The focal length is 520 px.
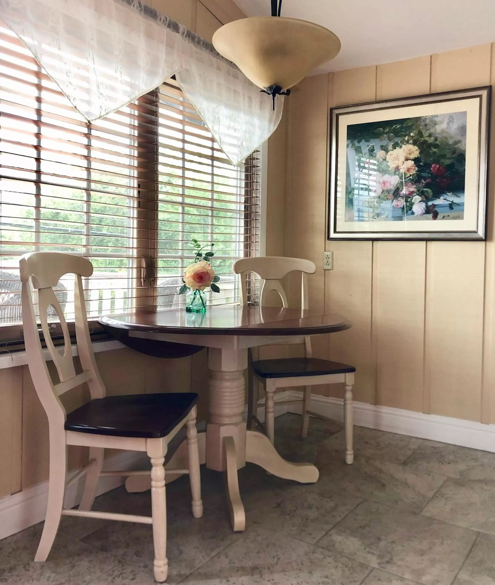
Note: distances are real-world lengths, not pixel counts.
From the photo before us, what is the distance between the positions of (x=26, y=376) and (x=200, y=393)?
3.38ft

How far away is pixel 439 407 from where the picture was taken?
2.92 m

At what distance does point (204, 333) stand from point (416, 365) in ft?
5.47

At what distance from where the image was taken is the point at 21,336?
6.22 feet

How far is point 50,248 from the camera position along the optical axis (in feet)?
6.62

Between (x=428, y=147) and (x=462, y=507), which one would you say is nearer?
(x=462, y=507)

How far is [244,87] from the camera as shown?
2.84 meters

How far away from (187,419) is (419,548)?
0.93m

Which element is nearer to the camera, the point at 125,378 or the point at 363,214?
the point at 125,378

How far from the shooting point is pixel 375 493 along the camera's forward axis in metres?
2.23

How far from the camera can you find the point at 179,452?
7.13 feet

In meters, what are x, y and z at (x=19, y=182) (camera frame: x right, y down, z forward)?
(-0.83, -0.40, 1.89)

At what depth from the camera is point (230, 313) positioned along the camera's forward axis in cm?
235

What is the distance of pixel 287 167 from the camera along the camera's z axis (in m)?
3.41

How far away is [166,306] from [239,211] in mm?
842

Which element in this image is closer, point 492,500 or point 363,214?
point 492,500

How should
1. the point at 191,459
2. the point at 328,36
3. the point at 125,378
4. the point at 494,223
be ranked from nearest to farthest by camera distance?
1. the point at 328,36
2. the point at 191,459
3. the point at 125,378
4. the point at 494,223

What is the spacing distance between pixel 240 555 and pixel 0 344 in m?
1.10

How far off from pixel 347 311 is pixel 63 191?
1.85m

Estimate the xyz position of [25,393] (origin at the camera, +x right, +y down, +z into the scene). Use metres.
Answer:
(-0.82, 0.37, 1.90)

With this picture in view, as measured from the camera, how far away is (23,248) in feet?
6.32

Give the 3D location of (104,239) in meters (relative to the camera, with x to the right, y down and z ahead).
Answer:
(-0.62, -0.23, 2.24)

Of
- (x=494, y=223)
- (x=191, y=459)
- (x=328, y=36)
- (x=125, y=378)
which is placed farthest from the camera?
(x=494, y=223)
